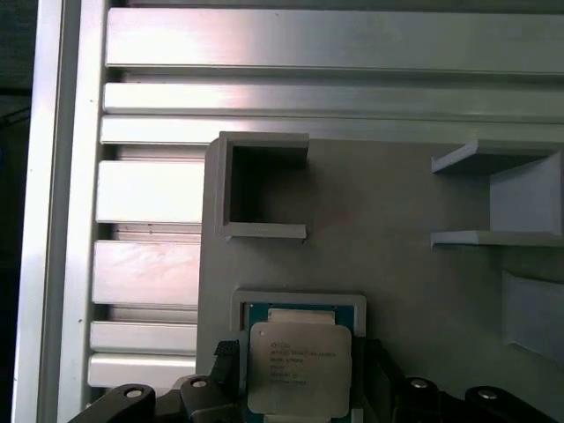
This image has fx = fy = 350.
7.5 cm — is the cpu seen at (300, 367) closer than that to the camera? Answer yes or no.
No.
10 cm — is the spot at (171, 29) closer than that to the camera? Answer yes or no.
No.
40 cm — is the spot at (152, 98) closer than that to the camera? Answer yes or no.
Yes.
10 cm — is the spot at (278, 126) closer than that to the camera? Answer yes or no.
No.
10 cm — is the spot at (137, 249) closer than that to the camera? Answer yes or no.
No.
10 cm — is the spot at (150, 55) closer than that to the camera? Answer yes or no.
No.
